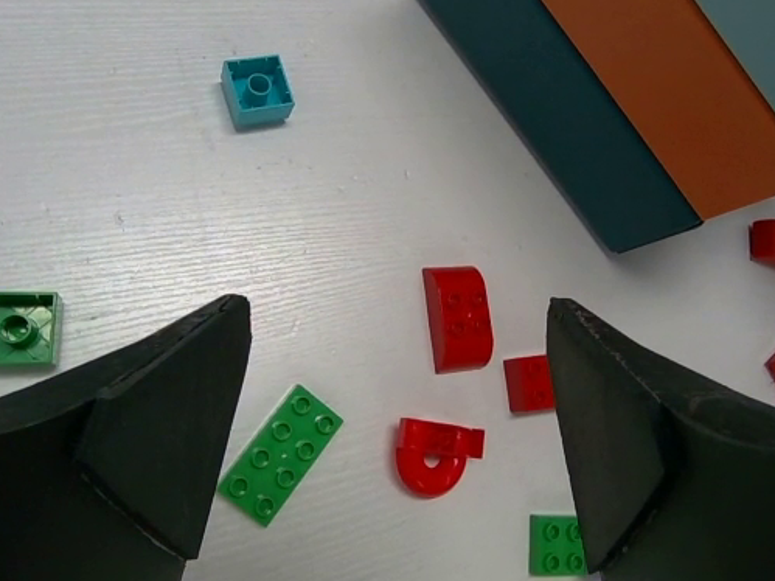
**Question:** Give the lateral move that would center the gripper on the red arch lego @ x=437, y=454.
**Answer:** 0.6 inches right.

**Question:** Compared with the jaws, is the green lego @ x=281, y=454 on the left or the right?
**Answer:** Left.

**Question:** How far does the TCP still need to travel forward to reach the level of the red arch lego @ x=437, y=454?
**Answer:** 1.5 inches.

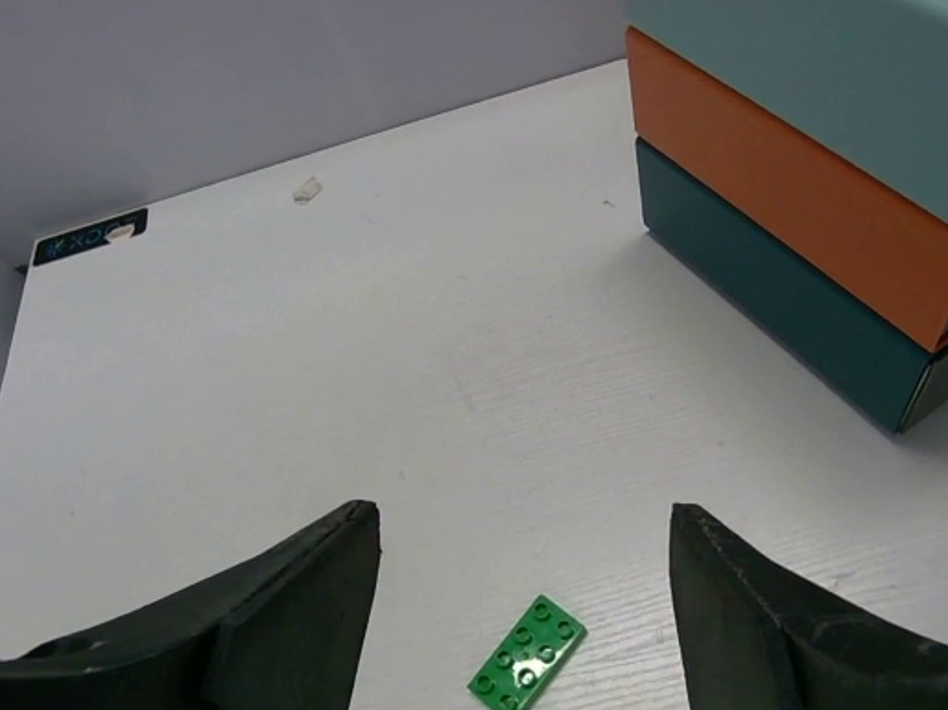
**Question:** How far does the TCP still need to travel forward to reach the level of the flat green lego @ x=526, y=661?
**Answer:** 2.8 inches.

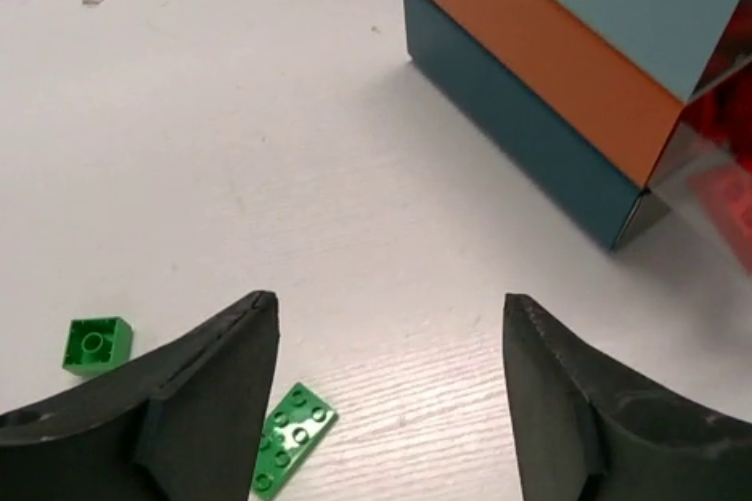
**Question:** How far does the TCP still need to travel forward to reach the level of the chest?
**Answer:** 8.5 inches.

